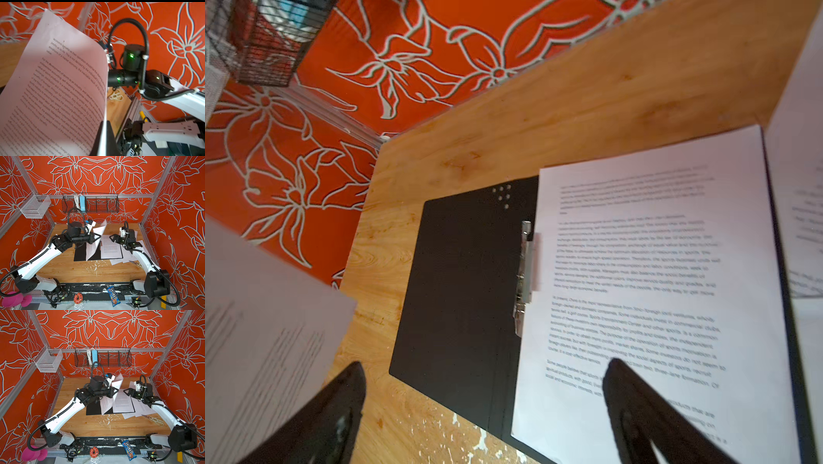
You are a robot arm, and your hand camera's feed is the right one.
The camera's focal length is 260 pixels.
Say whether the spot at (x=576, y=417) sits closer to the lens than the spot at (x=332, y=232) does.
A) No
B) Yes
B) Yes
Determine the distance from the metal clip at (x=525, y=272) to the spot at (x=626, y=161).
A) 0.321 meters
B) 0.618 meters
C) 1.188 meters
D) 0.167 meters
D) 0.167 meters
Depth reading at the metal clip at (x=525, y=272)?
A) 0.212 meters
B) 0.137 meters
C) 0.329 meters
C) 0.329 meters
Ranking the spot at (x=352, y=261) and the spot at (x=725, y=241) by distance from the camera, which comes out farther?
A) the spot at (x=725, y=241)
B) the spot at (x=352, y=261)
B) the spot at (x=352, y=261)
